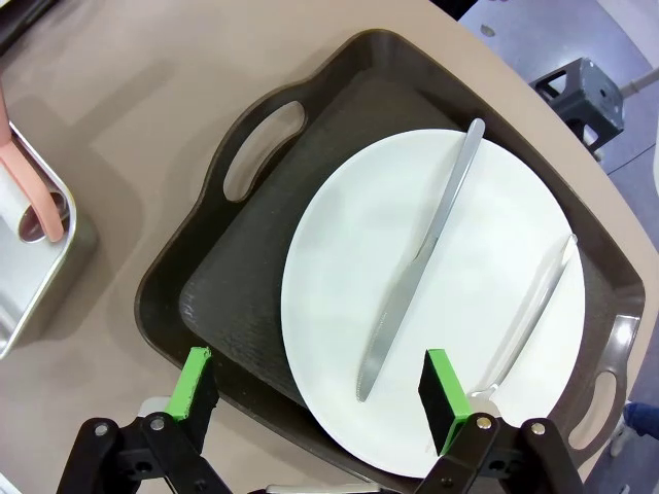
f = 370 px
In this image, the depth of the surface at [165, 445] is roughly 7.7 cm.
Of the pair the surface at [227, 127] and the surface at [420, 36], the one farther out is the surface at [420, 36].
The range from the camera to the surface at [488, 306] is 25.7 cm.
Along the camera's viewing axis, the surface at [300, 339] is 22.2 cm out.
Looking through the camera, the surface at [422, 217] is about 25.0 cm away.
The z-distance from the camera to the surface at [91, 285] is 21.8 cm.
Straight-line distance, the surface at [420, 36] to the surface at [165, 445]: 35.3 cm.
